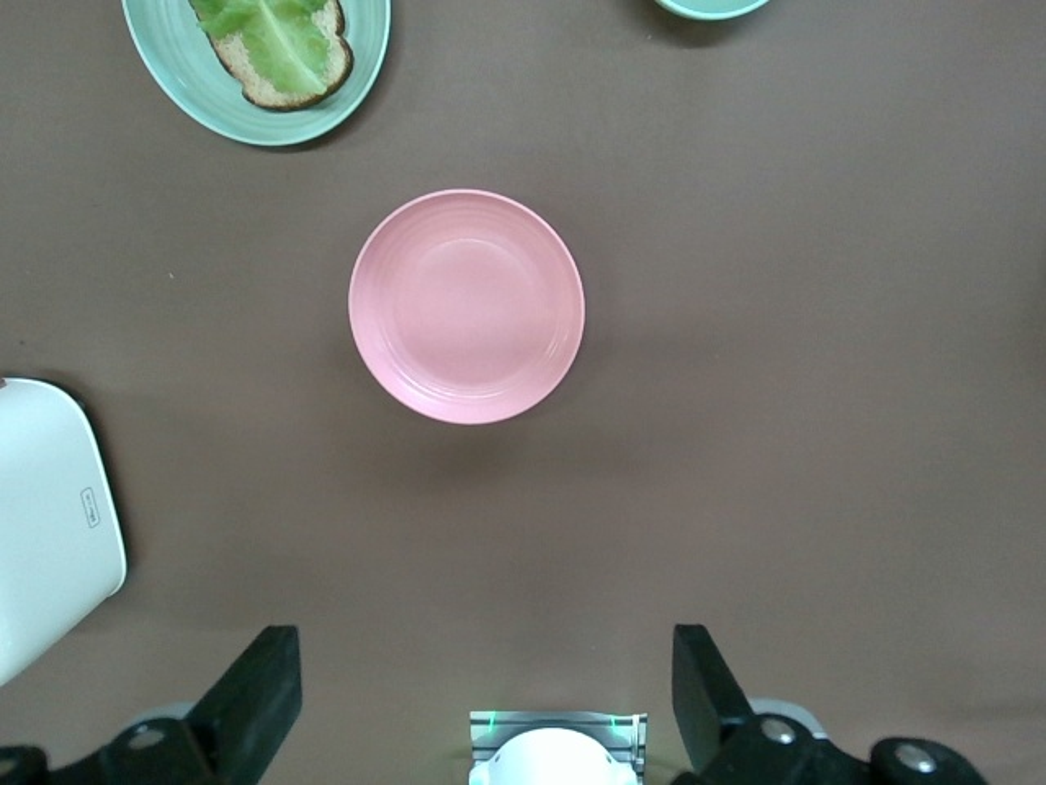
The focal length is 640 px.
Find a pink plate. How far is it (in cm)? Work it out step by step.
Pixel: (466, 298)
Edge pixels: (348, 306), (582, 306)
Size in the image = 582 - 348 = 234 px
Actual size ≈ 19.8 cm
Depth = focal length × actual size / size in the image = 640 × 19.8 / 234 = 54.2 cm
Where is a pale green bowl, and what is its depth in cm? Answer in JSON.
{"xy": [175, 49], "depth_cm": 48.5}
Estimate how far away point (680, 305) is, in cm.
55.1
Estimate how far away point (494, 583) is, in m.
0.639
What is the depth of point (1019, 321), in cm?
54.8
